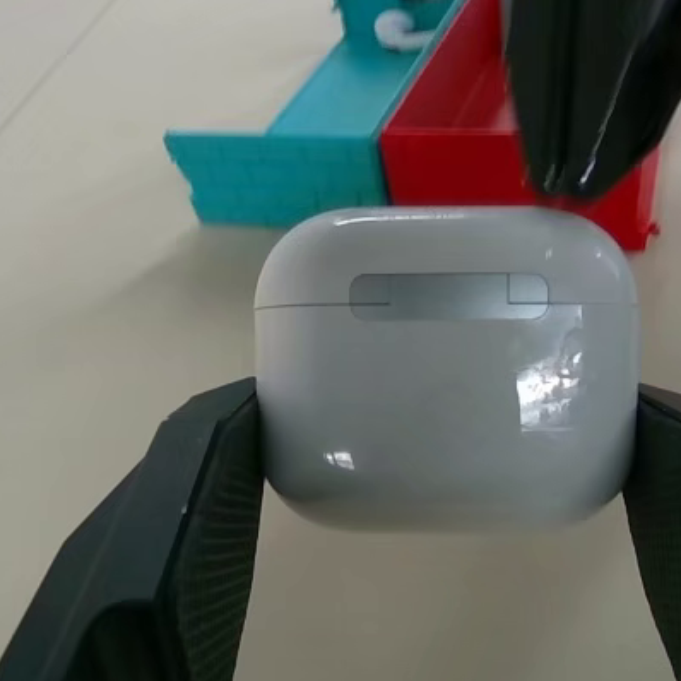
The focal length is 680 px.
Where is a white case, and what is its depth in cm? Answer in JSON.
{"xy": [450, 348], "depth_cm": 8.6}
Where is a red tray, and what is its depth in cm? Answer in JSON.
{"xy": [461, 108], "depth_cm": 28.5}
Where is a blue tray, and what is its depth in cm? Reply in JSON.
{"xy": [295, 171], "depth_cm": 24.8}
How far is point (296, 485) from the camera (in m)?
0.088
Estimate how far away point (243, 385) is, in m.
0.097
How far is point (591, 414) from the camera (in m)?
0.086
